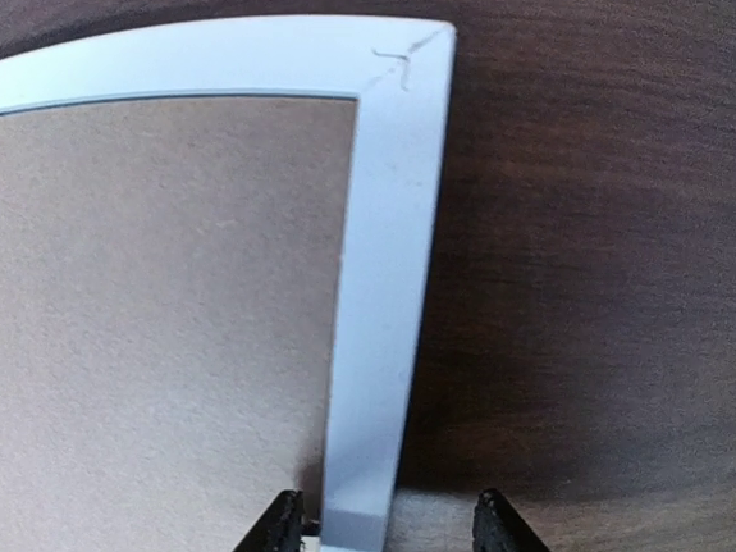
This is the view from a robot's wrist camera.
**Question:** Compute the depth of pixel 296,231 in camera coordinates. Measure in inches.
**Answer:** 3.4 in

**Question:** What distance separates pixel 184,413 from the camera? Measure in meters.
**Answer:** 0.098 m

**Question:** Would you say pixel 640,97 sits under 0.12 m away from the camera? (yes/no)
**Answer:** yes

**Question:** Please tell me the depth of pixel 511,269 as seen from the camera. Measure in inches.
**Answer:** 3.4 in

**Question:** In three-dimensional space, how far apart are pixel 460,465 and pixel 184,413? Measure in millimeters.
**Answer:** 69 mm

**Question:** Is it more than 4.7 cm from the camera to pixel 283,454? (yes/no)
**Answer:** yes

